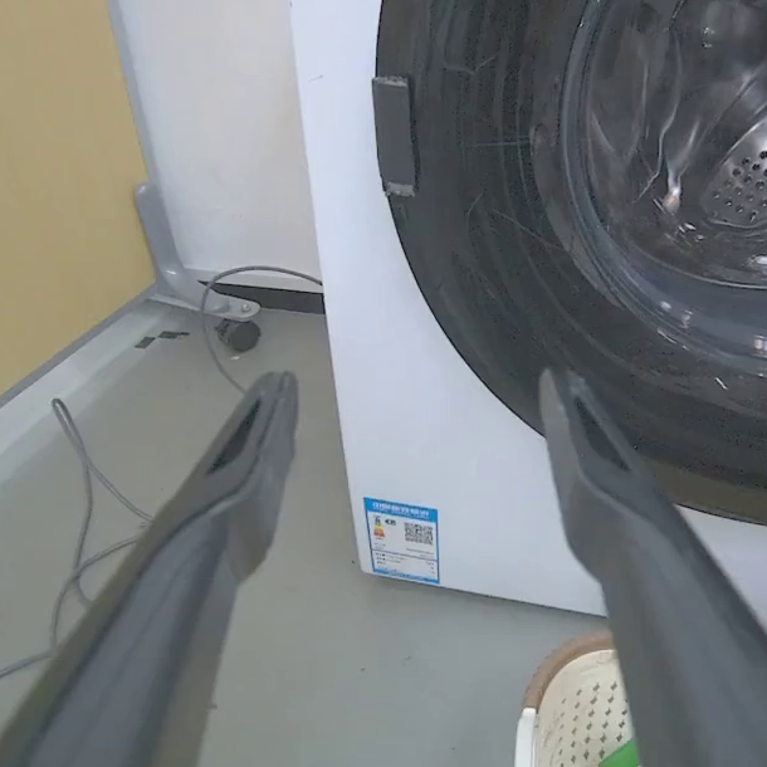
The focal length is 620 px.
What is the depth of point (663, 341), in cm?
40.0
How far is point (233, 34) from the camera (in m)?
0.898
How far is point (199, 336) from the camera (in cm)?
108.5
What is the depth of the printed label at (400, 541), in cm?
62.0
